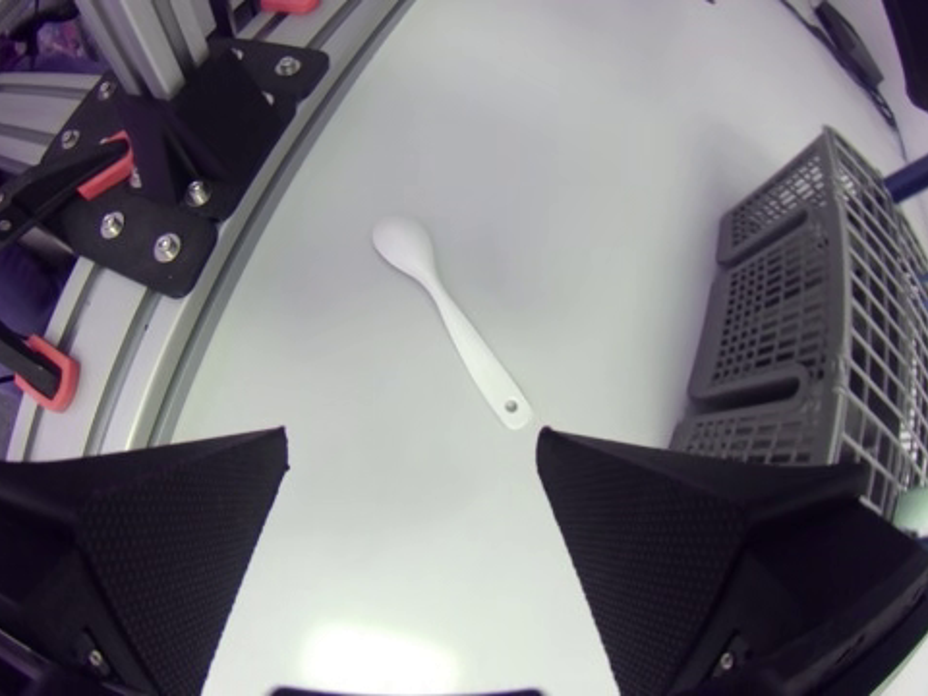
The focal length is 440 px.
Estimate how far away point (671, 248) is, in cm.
25.0
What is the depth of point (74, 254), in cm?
17.8
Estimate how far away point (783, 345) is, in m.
0.157
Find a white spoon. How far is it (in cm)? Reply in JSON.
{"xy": [403, 240], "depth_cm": 23.4}
